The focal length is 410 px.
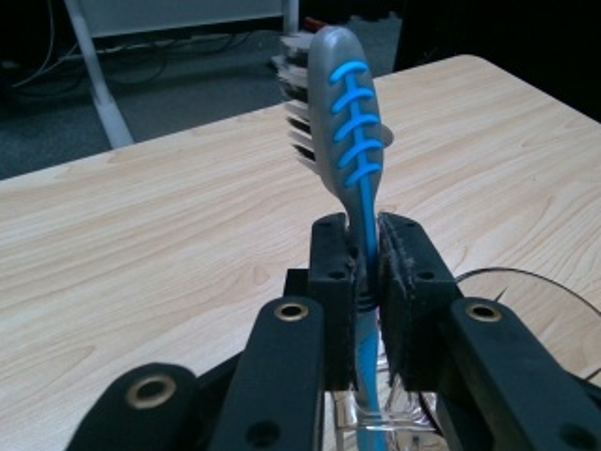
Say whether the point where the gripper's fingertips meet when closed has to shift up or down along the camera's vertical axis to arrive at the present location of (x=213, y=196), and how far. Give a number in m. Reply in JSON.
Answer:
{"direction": "up", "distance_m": 0.031}

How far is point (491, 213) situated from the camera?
1.076ft

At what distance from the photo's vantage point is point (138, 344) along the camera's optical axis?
24.1 cm

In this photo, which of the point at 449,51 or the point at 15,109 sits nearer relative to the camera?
the point at 449,51

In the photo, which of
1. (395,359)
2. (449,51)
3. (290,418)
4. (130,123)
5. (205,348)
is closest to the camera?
(290,418)

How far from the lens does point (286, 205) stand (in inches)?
12.75

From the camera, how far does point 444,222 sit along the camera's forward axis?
31.8 centimetres

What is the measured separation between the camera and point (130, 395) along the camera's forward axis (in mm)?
58

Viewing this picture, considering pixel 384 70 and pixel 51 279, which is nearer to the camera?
pixel 51 279

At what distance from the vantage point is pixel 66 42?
1617 millimetres

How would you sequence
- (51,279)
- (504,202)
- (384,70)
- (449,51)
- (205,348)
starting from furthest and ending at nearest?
(384,70) > (449,51) > (504,202) > (51,279) > (205,348)

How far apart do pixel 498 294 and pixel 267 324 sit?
12.9 centimetres

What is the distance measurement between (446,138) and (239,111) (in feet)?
4.238

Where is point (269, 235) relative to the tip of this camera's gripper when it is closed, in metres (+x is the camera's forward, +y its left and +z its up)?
(0.189, 0.038, 0.000)

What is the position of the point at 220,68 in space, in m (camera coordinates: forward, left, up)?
(1.792, 0.345, 0.682)

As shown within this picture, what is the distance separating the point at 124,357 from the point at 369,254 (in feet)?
0.634

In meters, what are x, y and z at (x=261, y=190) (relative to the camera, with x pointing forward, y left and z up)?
(0.333, 0.031, 0.028)

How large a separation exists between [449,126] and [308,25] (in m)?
1.910

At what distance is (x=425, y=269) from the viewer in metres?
0.080

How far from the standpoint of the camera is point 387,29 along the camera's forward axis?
7.180ft

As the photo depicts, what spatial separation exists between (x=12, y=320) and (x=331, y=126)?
0.251 m

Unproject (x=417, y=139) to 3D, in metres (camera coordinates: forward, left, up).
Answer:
(0.392, -0.115, 0.083)

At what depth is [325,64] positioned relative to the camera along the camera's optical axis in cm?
8.4

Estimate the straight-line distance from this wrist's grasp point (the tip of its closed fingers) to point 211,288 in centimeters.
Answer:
17.6

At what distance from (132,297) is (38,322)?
5.2 centimetres

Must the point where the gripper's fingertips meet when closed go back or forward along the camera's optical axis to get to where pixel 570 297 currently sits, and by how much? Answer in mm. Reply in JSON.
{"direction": "forward", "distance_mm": 43}

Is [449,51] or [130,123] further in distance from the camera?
[130,123]
